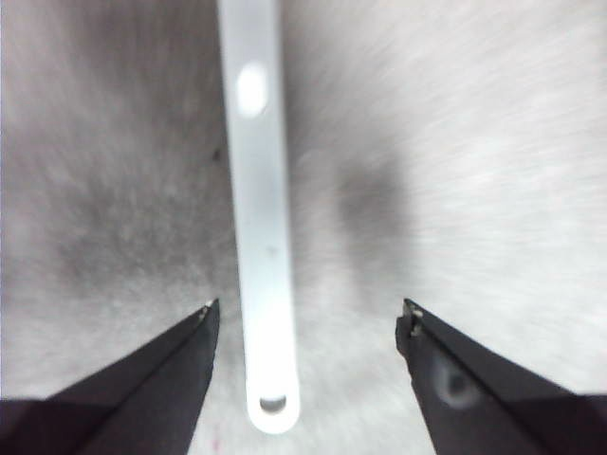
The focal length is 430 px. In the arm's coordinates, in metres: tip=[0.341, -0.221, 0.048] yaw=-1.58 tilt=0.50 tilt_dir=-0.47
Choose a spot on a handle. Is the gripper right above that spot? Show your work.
Handle: pixel (261, 238)
Where the gripper would land: (293, 307)
Offset right in the picture ≈ -0.013 m
Offset up in the picture ≈ 0.025 m
Picture right, in the arm's axes = (cos(yaw), sin(yaw)) = (cos(-1.58), sin(-1.58)) = (-0.009, -1.000)
Picture up, in the arm's axes = (-sin(yaw), cos(yaw)) = (1.000, -0.009)
Move = offset right × picture right + offset up × picture up = -0.013 × (-0.009, -1.000) + 0.025 × (1.000, -0.009) = (0.025, 0.013) m
New position = tip + move = (0.341, -0.221) + (0.025, 0.013) = (0.366, -0.208) m
Distance to move = √(0.025² + 0.013²) = 0.028 m
Lined up (within 0.02 m)? 0.028 ≥ 0.02, so no
